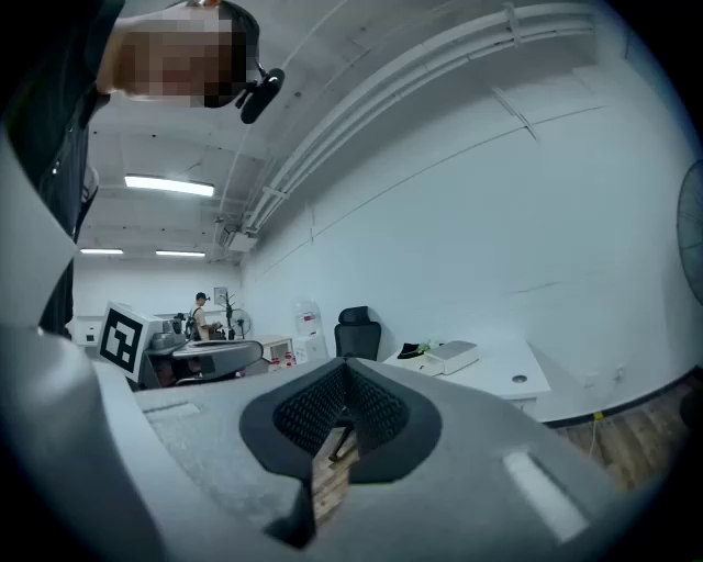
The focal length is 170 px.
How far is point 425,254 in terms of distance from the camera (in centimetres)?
120.8

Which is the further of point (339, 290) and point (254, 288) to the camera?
point (254, 288)

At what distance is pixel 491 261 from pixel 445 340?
644 mm

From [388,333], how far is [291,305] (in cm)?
170.6

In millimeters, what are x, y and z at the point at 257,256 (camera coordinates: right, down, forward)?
(-2207, -511, 3685)

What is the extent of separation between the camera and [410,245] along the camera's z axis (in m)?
1.292

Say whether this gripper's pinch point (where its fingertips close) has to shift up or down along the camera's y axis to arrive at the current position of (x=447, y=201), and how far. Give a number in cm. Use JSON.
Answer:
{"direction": "up", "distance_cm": 62.2}

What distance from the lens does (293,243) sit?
2502 millimetres

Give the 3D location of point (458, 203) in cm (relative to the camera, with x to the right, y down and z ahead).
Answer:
(79.0, -53.7, 102.2)

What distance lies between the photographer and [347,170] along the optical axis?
1763 millimetres

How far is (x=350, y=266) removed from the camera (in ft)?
5.648

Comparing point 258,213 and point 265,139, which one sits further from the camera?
point 258,213

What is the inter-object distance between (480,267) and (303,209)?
229.4cm

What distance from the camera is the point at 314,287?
2.132 m

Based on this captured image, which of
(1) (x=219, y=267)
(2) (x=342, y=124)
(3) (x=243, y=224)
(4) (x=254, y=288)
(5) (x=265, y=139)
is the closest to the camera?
(2) (x=342, y=124)

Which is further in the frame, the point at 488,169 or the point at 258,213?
the point at 258,213

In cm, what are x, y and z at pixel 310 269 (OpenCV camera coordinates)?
(-52.9, -10.9, 220.2)

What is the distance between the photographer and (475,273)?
968mm

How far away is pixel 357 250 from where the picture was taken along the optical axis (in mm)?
1659

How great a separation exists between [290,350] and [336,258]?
1853 millimetres

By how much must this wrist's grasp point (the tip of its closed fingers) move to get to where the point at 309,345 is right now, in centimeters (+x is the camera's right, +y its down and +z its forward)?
(-46.3, 73.7, 172.5)

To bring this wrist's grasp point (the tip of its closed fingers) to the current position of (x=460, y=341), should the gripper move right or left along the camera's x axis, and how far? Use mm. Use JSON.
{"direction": "right", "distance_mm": 694}

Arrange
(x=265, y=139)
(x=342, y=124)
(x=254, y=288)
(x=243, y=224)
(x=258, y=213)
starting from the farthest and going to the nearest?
(x=254, y=288) → (x=243, y=224) → (x=258, y=213) → (x=265, y=139) → (x=342, y=124)

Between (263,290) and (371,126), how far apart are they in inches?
139.02

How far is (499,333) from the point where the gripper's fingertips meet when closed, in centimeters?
126.7

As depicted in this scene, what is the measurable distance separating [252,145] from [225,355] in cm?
289.8

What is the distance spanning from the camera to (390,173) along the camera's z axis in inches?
54.95
